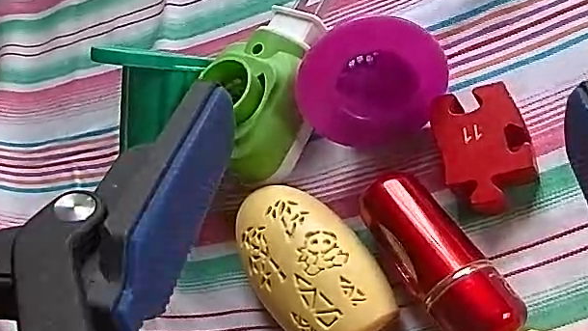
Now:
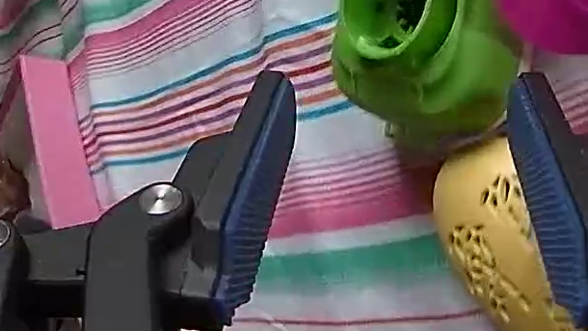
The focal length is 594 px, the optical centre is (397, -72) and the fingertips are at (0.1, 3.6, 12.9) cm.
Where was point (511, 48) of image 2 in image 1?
[290, 129]
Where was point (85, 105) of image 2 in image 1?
out of view
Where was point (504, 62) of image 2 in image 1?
[283, 136]
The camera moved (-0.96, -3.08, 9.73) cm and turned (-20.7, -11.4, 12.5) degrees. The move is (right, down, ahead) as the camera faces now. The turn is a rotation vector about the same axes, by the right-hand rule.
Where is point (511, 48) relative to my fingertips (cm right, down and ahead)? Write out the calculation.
Match in image 1: (290, 129)
Lens distortion: too large to triangulate
Depth by eye ≈ 13.7 cm
Right of the camera ≈ 2.7 cm
Down from the camera ≈ 2.9 cm
Offset = (right, down, depth) − fingertips = (2.7, 2.9, 13.7) − (0.1, 3.6, 12.9) = (2.6, -0.7, 0.8) cm
Is that point where the fingertips would close? maybe
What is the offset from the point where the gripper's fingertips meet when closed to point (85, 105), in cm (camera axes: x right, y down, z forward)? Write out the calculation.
Match in image 1: out of view, so can't triangulate
Depth by eye ≈ 28.3 cm
Right of the camera ≈ -17.1 cm
Down from the camera ≈ 9.7 cm
Offset = (right, down, depth) − fingertips = (-17.1, 9.7, 28.3) − (0.1, 3.6, 12.9) = (-17.2, 6.1, 15.4) cm
Is that point where the fingertips would close? no
